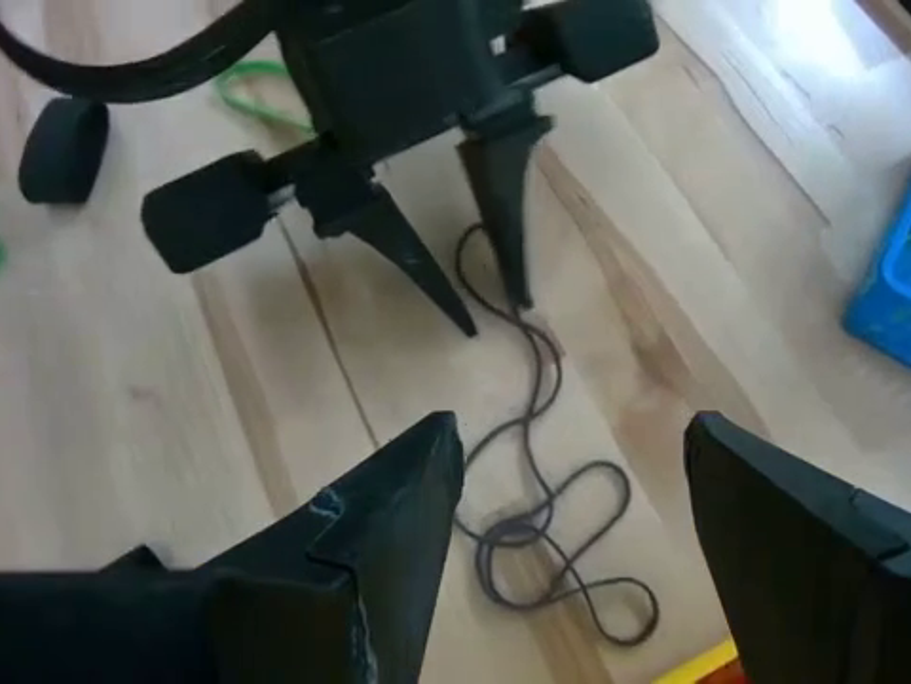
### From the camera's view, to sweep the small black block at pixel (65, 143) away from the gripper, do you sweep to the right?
no

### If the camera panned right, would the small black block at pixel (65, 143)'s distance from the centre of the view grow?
yes

